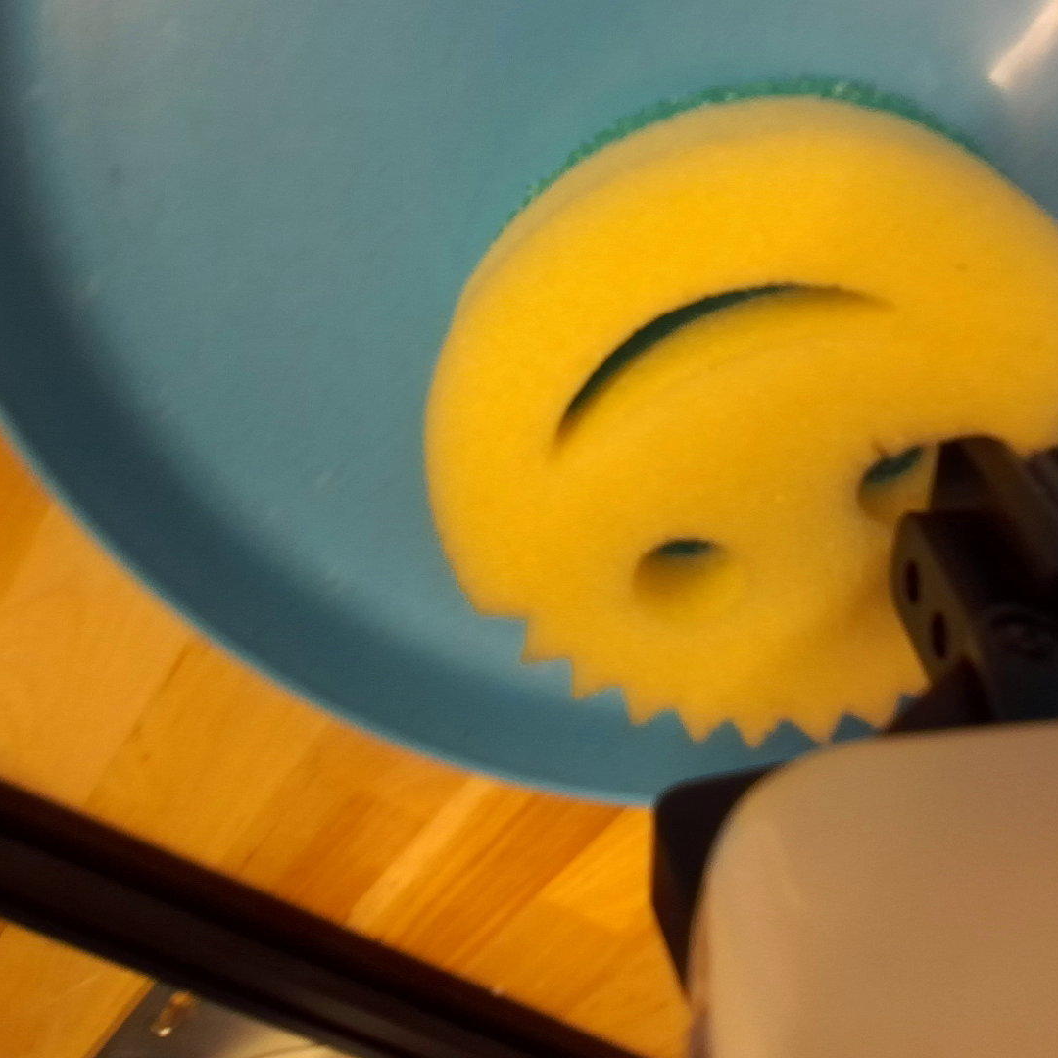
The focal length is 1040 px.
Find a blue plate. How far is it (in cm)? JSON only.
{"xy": [205, 181], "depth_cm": 16.8}
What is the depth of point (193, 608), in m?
0.19
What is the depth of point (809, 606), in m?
0.16
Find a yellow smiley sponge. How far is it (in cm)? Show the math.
Position in the image: (780, 299)
Edge pixels: (574, 675), (920, 125)
Apparent span = √((920 − 574)² + (675 − 125)²) = 650 px
Real span ≈ 9.5 cm
Depth = focal length × real span ÷ apparent span = 1040 × 9.5 ÷ 650 = 15.2 cm
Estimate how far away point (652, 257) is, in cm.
13.0
